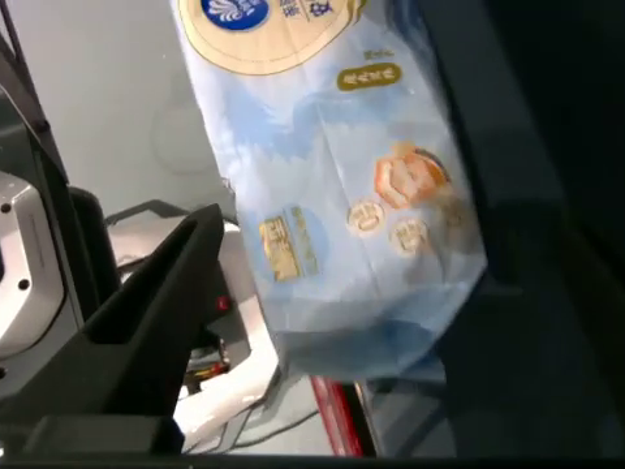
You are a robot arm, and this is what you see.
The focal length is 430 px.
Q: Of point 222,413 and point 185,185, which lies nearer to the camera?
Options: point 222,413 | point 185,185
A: point 222,413
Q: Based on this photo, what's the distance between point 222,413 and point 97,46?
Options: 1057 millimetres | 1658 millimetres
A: 1057 millimetres
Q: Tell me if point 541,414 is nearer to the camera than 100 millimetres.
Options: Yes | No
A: No
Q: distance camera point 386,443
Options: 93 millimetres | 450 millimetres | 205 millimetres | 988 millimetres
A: 205 millimetres
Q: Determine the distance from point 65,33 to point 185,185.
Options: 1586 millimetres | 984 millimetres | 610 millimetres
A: 610 millimetres
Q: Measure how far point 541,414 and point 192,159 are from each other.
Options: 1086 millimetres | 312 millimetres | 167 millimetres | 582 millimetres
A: 1086 millimetres
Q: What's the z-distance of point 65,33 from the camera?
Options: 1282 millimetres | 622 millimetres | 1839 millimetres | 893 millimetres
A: 1282 millimetres
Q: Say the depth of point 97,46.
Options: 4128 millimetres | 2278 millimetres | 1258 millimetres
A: 1258 millimetres
